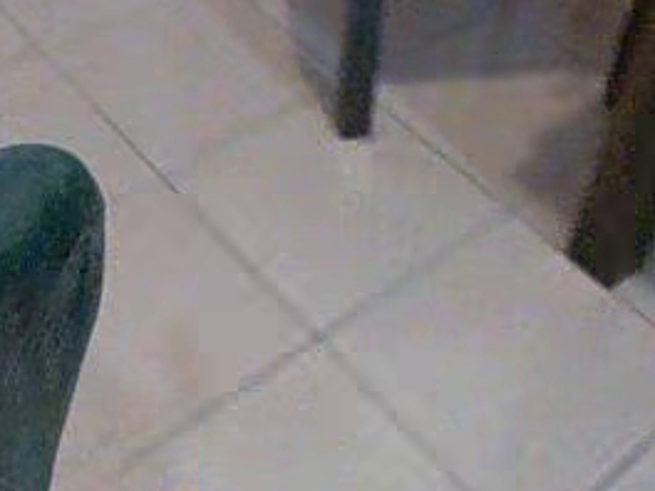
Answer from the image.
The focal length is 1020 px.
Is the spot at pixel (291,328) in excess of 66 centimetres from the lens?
yes
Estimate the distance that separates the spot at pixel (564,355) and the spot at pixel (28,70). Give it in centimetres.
Looks like 71.5 centimetres.
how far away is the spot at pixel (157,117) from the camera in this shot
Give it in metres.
It's 1.189 metres away.
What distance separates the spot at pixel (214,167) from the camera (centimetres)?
Maybe 114.3 centimetres.
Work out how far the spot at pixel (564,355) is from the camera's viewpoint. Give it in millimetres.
I'd estimate 1002 millimetres.
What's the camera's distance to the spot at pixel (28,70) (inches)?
Roughly 48.5 inches from the viewpoint.
